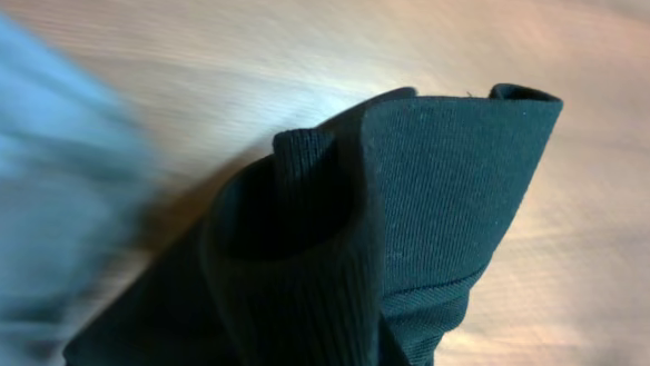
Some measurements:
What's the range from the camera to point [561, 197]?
37.9 cm.
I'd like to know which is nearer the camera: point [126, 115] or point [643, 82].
Point [126, 115].
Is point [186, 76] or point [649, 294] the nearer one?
Point [186, 76].
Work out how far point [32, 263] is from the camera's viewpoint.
24.2 cm.
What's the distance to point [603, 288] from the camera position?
39.2 cm.
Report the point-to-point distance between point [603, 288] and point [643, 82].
25.1 cm.
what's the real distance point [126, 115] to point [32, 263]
11.7 cm.
